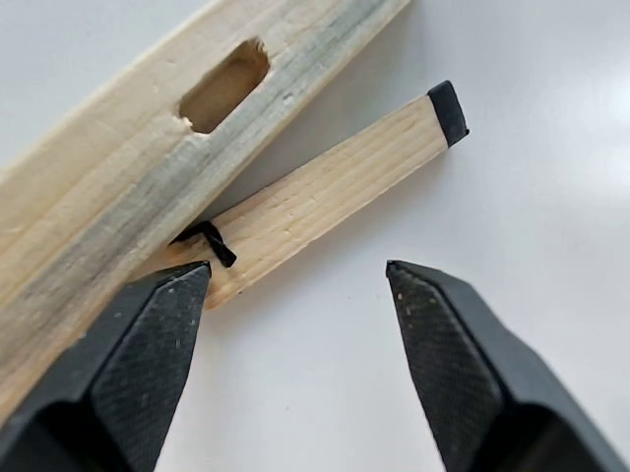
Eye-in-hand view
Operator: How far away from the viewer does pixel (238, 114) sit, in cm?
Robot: That's 8.7 centimetres.
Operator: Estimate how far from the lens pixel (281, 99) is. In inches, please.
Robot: Around 3.6 inches.
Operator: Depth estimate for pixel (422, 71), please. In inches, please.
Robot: Looks like 4.8 inches.
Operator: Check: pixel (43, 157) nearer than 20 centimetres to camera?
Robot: Yes
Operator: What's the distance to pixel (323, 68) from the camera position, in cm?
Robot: 9.5 centimetres or so.
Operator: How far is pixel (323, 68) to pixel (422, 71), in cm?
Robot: Around 5.2 centimetres.
